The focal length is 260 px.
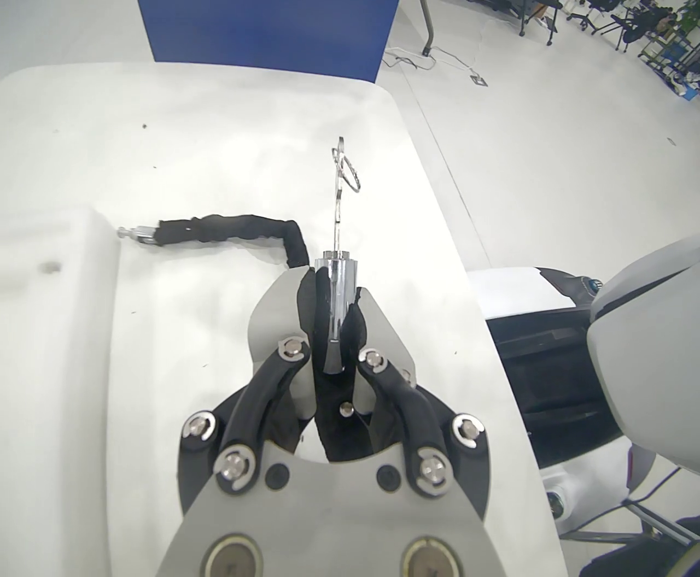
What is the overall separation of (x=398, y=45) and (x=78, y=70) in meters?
2.421

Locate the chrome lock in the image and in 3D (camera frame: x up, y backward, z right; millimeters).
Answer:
(338,270), at (9, -111, 2)

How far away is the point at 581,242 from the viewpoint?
1.406 metres

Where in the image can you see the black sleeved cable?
[229, 229]

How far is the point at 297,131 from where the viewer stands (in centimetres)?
35.1

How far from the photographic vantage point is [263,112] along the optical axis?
35.6cm

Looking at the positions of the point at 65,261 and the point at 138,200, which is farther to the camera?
the point at 138,200

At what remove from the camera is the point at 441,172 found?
1.385 metres

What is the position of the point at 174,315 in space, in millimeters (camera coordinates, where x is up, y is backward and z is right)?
(-19, -219, -136)

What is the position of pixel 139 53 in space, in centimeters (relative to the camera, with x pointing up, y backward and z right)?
(131.4, -129.4, -107.1)

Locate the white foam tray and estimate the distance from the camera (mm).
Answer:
(55, 306), 178 mm

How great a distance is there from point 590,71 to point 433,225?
14.959ft

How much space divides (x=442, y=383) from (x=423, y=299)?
0.084 m

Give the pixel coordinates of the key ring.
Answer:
[353, 176]

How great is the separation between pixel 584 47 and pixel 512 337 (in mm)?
5400

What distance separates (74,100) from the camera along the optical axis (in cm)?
30.6

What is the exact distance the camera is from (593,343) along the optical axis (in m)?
0.275

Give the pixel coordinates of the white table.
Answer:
[219,136]

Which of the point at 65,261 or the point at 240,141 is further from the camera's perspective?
the point at 240,141

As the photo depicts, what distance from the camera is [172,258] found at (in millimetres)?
240

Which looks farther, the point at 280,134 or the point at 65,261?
the point at 280,134

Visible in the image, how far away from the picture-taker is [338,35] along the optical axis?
42.1cm
